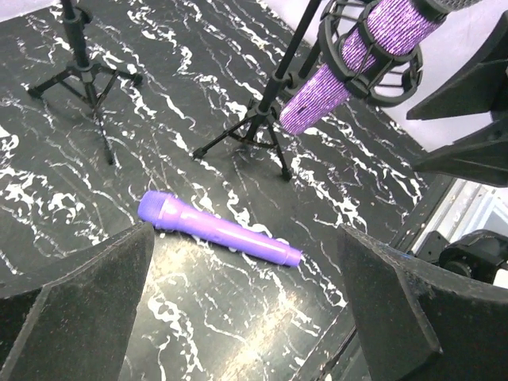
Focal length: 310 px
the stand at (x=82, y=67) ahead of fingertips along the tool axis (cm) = 29.1
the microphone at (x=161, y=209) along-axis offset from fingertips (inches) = 6.2
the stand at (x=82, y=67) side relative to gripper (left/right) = left
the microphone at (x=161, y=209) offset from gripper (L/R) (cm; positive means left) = 10.9
